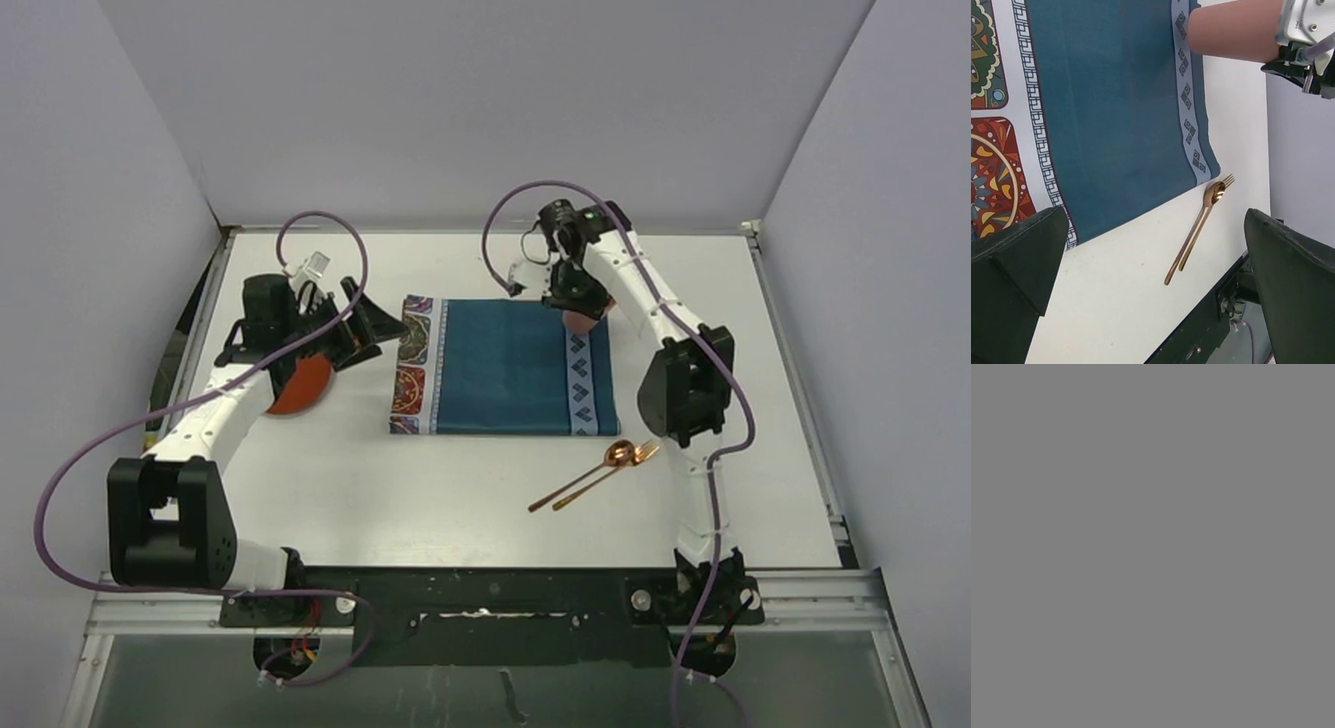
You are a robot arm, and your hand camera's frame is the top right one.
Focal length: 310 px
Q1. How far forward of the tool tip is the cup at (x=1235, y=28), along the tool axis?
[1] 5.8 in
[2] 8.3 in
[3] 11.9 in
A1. 3

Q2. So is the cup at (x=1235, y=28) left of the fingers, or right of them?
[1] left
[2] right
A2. 2

